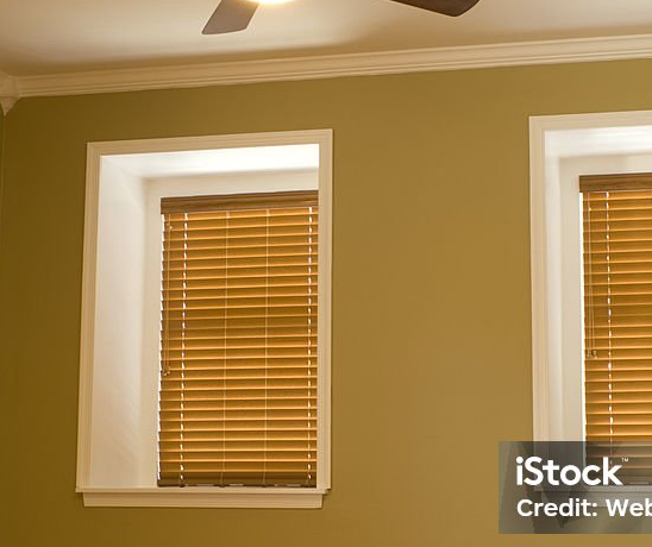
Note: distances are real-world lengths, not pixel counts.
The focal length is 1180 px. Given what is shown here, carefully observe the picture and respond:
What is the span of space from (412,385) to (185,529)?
1.18 metres

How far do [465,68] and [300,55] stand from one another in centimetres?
72

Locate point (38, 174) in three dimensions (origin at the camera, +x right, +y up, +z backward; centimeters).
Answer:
(-133, 46, -556)

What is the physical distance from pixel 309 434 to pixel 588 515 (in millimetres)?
1348

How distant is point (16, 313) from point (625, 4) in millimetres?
3004

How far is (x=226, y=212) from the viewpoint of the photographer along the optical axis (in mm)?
5734

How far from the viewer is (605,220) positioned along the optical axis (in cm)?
523

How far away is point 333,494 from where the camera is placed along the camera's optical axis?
196 inches

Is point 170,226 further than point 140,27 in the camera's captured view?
Yes

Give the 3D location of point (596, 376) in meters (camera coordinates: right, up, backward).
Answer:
(1.19, -0.45, -5.12)

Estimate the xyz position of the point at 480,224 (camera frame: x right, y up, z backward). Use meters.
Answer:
(0.66, 0.21, -4.99)

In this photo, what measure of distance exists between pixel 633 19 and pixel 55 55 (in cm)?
249

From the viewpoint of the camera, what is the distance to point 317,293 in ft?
18.0

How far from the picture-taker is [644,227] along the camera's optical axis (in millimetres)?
5186

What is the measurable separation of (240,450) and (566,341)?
5.23 feet

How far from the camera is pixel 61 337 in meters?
5.40

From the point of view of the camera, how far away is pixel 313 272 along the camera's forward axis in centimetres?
558

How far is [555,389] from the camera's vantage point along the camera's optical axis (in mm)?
5008

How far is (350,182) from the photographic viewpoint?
5179 millimetres
